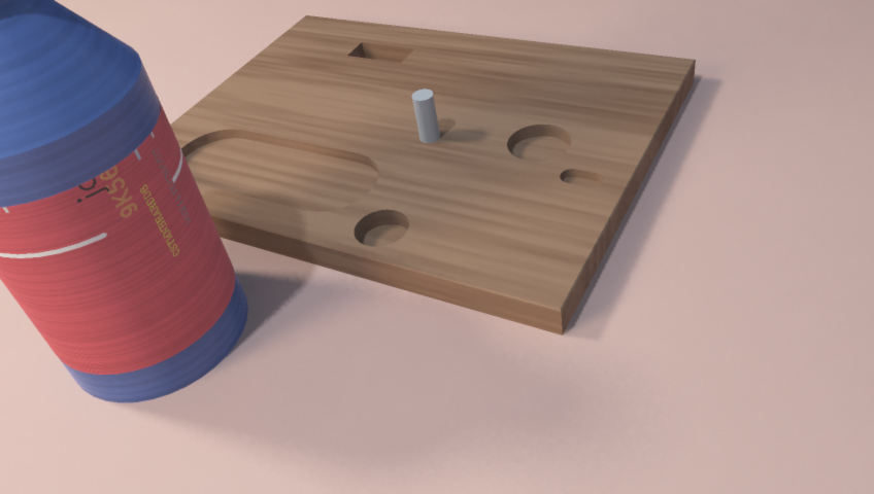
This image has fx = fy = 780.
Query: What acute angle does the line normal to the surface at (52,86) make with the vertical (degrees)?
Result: about 56 degrees
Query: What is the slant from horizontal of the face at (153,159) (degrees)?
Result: about 90 degrees
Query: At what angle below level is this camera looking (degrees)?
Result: about 41 degrees
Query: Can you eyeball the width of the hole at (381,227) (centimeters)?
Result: about 2cm
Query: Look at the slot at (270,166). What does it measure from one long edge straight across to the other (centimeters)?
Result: about 4cm
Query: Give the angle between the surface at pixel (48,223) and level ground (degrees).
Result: about 90 degrees
